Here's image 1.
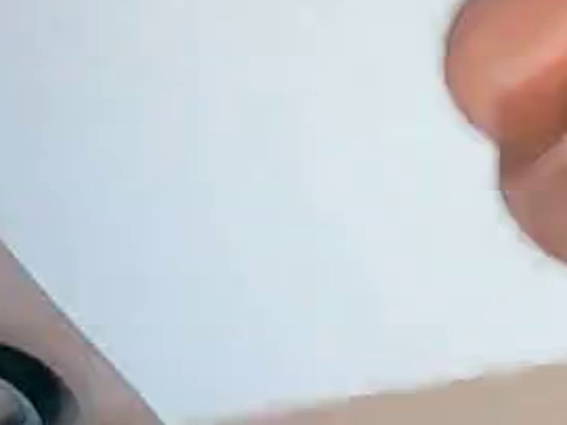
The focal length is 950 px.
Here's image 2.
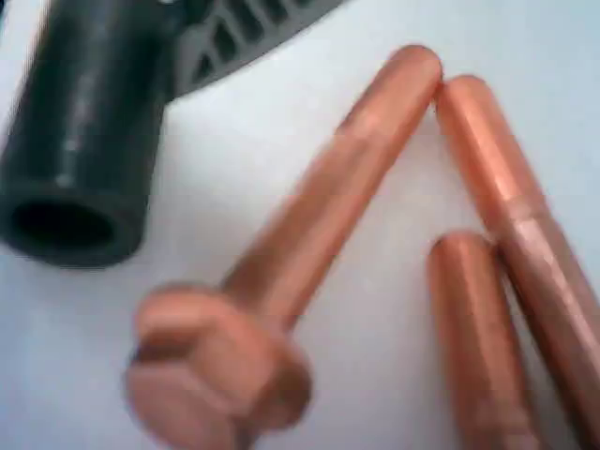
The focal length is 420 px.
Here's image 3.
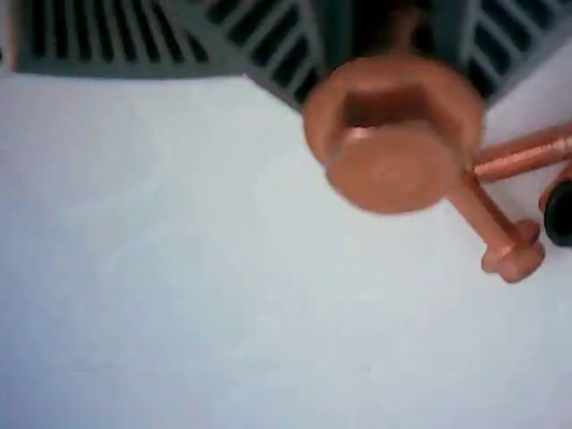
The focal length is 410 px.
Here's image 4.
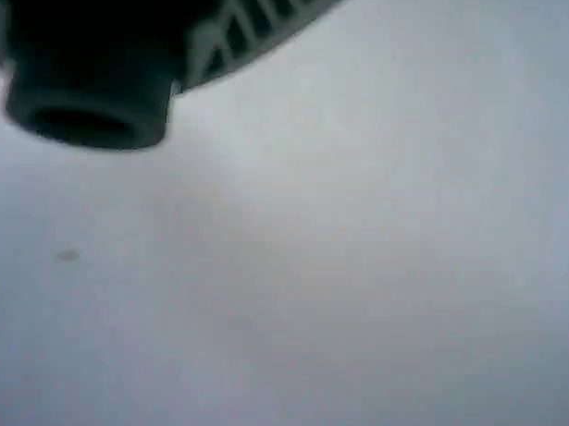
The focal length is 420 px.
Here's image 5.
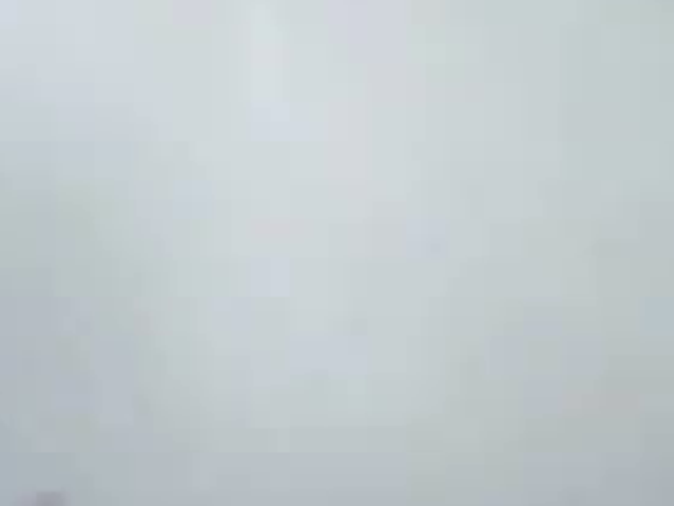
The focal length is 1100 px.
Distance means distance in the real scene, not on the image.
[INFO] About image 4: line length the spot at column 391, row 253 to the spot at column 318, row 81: 75 millimetres
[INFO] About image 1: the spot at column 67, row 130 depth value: 263 millimetres
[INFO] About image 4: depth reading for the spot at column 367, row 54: 142 millimetres
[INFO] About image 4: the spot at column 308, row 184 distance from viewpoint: 161 millimetres
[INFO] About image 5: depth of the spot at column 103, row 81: 178 millimetres
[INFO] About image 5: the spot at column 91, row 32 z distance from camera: 175 millimetres
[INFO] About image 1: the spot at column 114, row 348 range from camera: 278 millimetres
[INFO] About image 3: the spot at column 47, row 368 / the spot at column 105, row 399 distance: 30 millimetres
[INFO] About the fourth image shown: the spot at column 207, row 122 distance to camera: 153 millimetres
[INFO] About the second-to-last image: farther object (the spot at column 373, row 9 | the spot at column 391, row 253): The spot at column 391, row 253
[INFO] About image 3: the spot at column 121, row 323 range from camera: 203 millimetres
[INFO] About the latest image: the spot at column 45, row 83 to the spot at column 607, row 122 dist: 91 millimetres
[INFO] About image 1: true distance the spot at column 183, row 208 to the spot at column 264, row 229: 23 millimetres
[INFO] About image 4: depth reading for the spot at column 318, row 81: 146 millimetres
